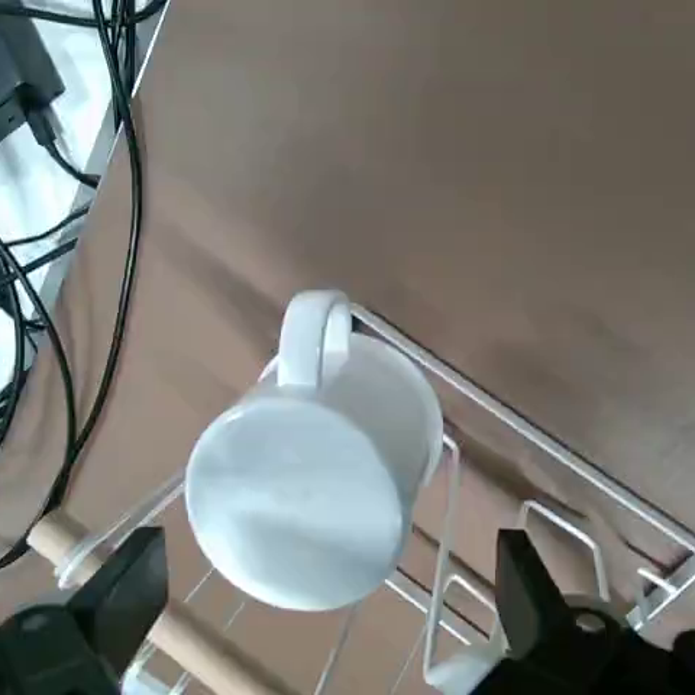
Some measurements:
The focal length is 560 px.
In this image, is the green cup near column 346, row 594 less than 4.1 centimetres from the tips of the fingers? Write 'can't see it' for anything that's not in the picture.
can't see it

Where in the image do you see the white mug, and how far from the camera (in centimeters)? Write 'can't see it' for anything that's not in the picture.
column 312, row 485, 15 centimetres

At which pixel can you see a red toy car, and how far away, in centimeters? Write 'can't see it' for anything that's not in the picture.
can't see it

